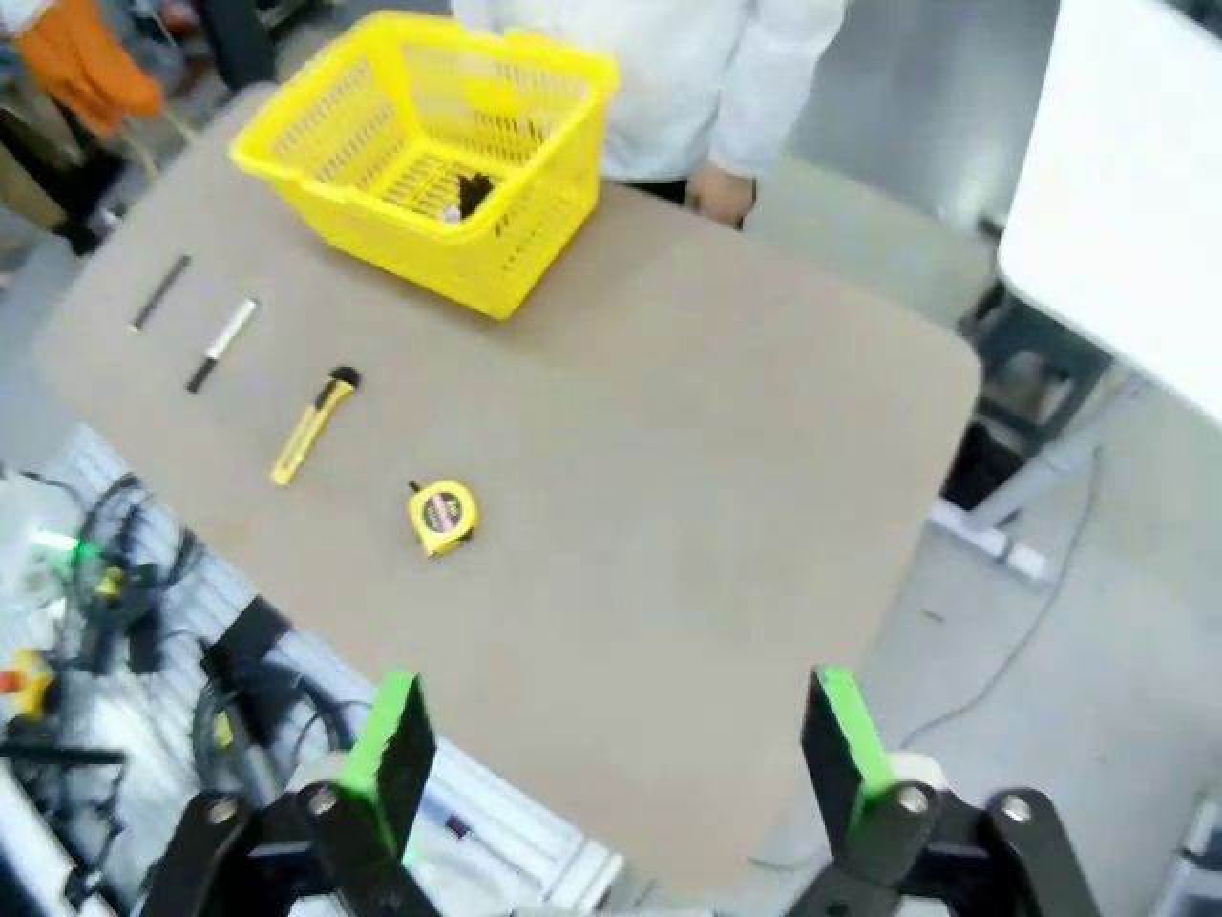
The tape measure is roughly 61mm across.
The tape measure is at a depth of 618mm.
